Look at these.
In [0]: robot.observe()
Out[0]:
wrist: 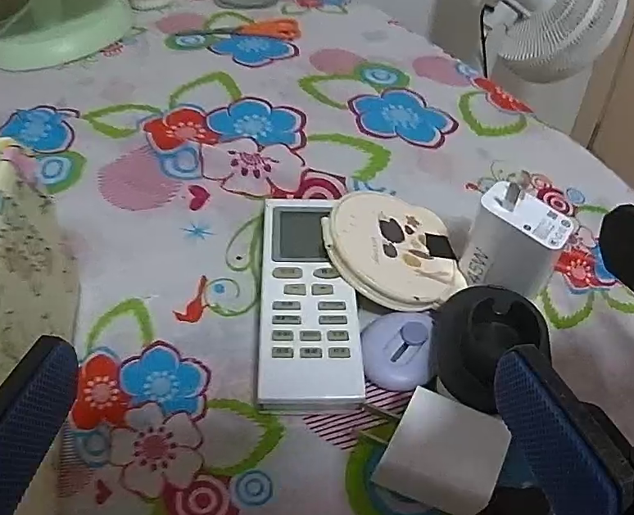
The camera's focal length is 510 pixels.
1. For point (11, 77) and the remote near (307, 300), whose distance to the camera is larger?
Point (11, 77)
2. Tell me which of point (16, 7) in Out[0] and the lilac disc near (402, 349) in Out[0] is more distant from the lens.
Point (16, 7) in Out[0]
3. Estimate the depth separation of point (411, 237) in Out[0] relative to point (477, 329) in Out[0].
0.049 metres
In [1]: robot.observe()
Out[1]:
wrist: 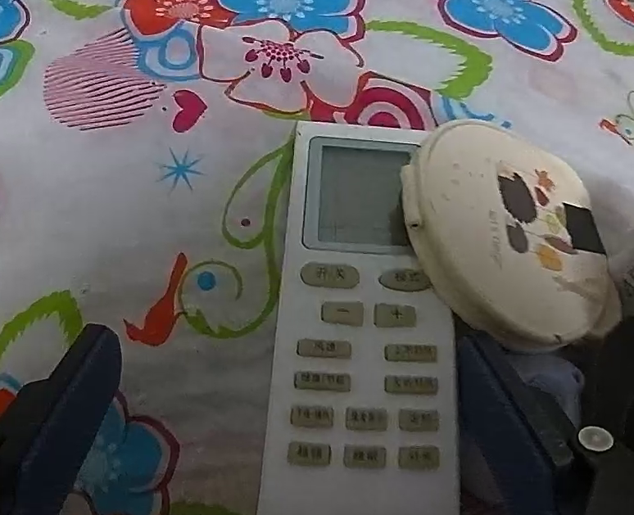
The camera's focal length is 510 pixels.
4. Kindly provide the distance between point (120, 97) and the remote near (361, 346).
0.136 metres
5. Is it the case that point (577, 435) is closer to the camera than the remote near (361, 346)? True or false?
True
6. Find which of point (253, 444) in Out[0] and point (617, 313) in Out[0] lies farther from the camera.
Point (617, 313) in Out[0]
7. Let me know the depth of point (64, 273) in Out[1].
0.140 metres
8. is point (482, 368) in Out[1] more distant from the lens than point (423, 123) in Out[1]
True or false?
False
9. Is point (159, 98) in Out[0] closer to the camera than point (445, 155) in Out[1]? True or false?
False
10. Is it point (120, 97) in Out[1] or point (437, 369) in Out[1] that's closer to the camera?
Point (437, 369) in Out[1]
